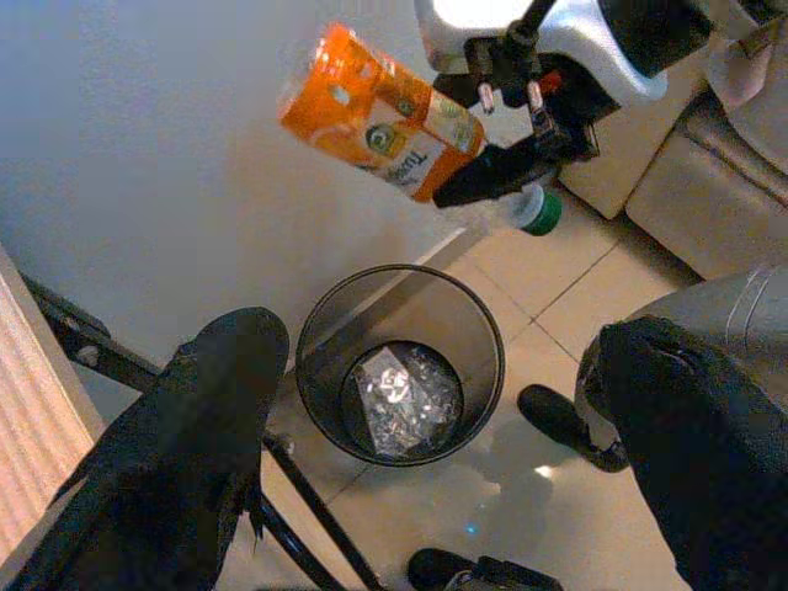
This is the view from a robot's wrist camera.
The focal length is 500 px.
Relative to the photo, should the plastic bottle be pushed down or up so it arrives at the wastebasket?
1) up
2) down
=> 2)
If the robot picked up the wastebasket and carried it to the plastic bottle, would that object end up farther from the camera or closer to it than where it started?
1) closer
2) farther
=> 1)
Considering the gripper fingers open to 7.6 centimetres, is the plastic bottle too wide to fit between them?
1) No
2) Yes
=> 1)
